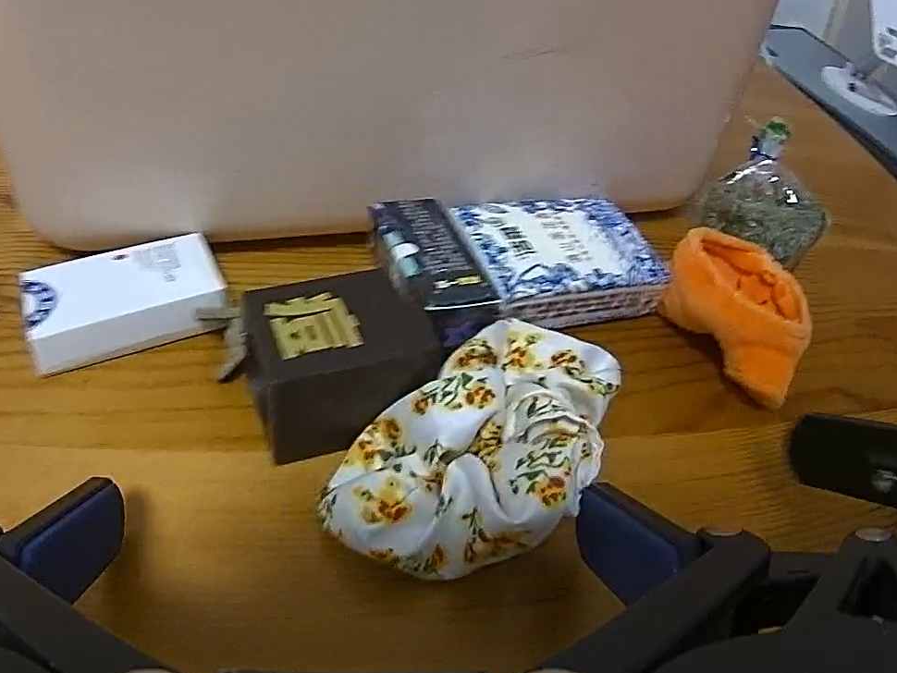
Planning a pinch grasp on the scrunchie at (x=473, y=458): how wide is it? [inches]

approximately 1.8 in

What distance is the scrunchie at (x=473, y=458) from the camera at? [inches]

approximately 5.8 in

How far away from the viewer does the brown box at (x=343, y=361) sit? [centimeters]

approximately 15.7 cm

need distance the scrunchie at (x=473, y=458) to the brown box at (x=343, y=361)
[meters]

approximately 0.037 m

